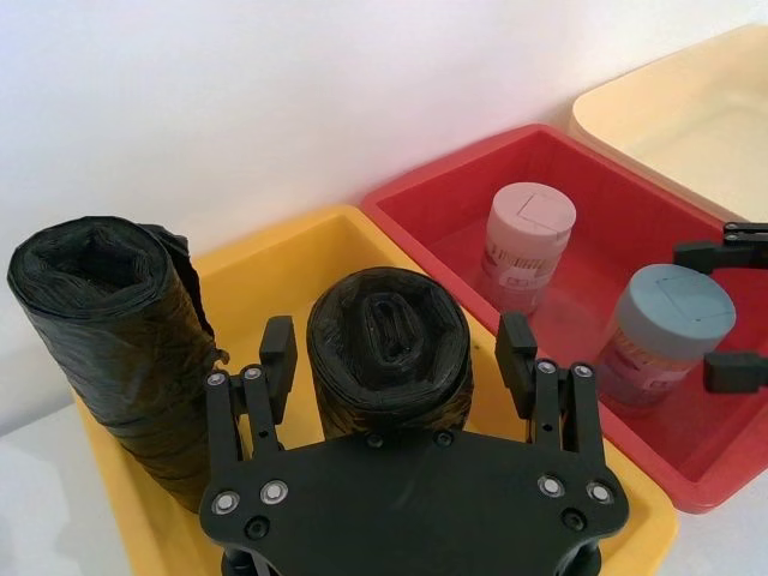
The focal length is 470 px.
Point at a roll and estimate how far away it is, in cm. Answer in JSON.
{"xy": [387, 353], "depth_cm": 11.8}
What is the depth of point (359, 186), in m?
0.316
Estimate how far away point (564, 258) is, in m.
0.379
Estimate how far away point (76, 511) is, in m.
0.239
